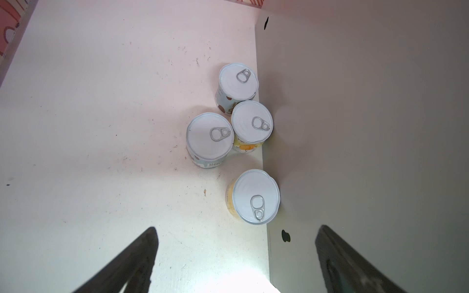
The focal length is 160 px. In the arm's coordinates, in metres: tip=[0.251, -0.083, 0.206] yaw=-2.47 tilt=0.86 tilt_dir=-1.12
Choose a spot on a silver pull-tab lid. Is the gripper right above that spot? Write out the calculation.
Silver pull-tab lid: pixel (218, 132)
Going straight down, the gripper lands at: (205, 220)
Gap right in the image ≈ 0.009 m
Gap up in the image ≈ 0.123 m
Image right, in the arm's axes = (cos(yaw), sin(yaw)) = (cos(-2.47), sin(-2.47)) = (-0.783, -0.622)
Image up, in the arm's axes = (-sin(yaw), cos(yaw)) = (0.622, -0.783)
Move = gap right * image right + gap up * image up = 0.009 * (-0.783, -0.622) + 0.123 * (0.622, -0.783) = (0.069, -0.102) m
Target = tip + move = (0.251, -0.083) + (0.069, -0.102) = (0.320, -0.185) m
Length of the move = sqrt(0.069^2 + (-0.102)^2) = 0.123 m
Lined up (within 0.02 m)? 0.123 >= 0.02, so no
